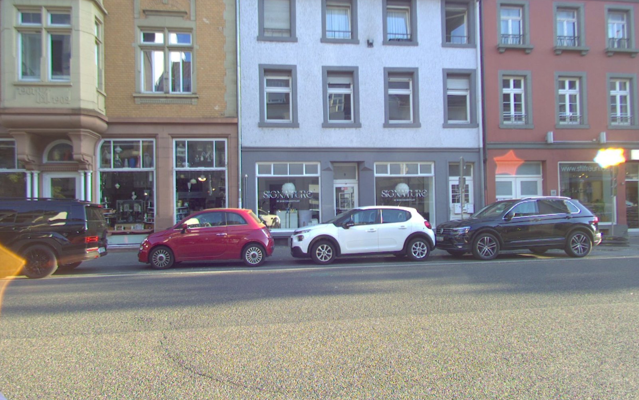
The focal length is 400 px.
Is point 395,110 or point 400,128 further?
point 395,110

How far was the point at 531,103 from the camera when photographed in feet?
52.4

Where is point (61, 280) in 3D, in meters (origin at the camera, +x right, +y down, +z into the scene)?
(-5.40, 1.64, 8.22)

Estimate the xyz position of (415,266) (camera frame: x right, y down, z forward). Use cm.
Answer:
(225, 153, 950)

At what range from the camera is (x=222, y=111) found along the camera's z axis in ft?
46.3

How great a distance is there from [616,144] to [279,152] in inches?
533

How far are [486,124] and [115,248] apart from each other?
14.4 metres

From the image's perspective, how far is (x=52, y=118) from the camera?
473 inches

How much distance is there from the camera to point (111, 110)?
44.4 ft

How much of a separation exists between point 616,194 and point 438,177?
19.4 feet

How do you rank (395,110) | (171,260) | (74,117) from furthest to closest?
(395,110) > (74,117) > (171,260)

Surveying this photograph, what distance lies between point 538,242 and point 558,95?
27.2 ft

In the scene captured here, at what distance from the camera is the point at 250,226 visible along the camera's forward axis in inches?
401

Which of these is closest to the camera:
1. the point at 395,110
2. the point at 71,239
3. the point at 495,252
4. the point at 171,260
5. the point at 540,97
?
the point at 71,239

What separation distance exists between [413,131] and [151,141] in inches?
377

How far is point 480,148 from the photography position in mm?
15526

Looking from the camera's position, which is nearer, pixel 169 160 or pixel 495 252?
pixel 495 252

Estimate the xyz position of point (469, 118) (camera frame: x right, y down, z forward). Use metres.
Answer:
(5.86, -3.12, 15.82)

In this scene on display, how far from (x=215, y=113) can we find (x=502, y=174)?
1125cm

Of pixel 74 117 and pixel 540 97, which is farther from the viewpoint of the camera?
pixel 540 97

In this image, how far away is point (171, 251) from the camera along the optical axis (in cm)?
980

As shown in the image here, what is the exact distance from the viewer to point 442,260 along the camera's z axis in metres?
10.7

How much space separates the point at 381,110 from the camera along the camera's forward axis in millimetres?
15009
